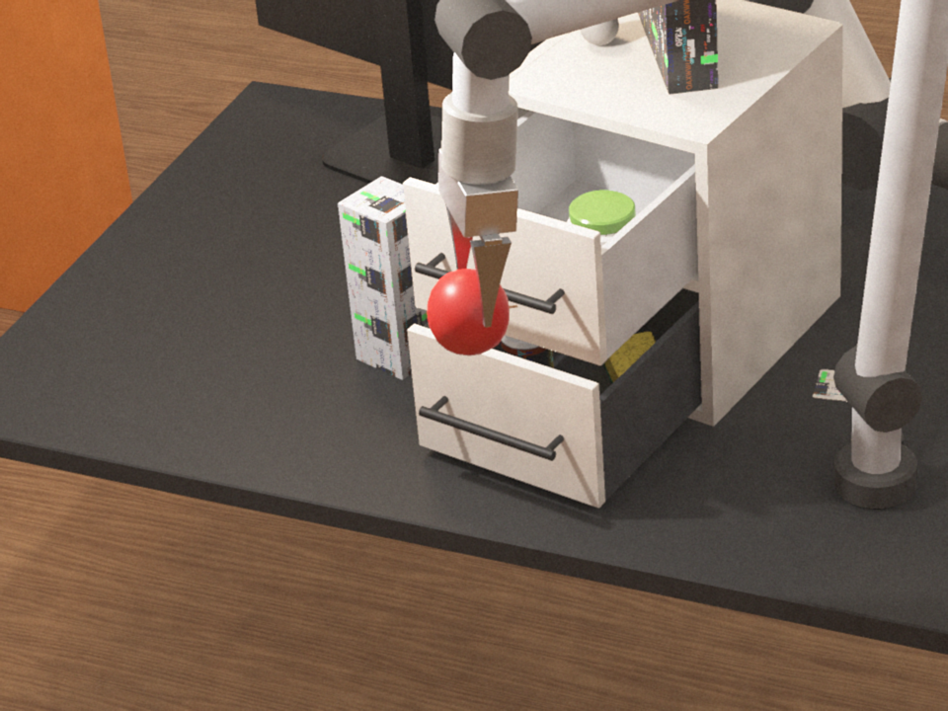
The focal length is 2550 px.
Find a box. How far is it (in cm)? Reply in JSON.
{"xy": [380, 276], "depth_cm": 279.4}
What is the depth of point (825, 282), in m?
2.889
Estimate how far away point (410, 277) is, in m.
2.807
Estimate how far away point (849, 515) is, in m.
2.599
